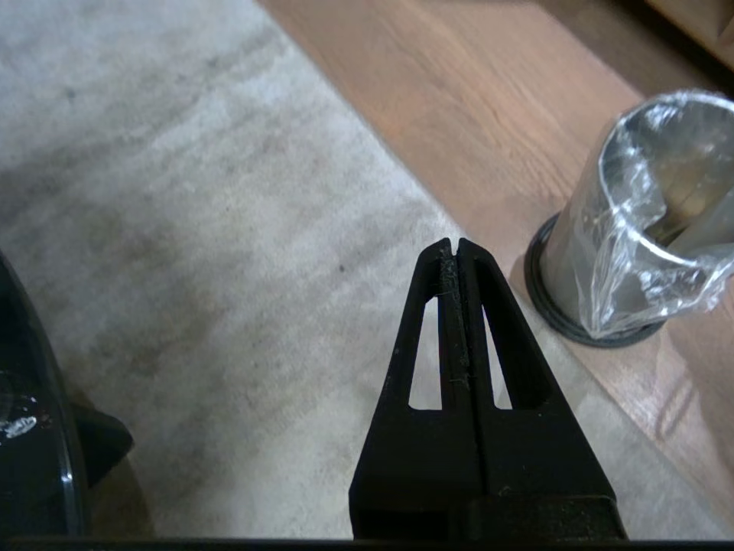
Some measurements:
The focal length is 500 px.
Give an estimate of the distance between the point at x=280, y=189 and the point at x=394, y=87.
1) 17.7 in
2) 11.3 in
2
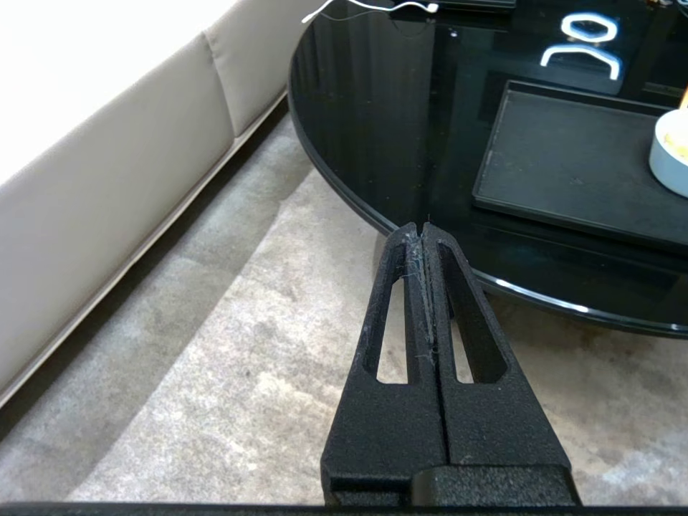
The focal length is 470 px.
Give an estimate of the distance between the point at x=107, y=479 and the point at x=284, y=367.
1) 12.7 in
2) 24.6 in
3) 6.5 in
1
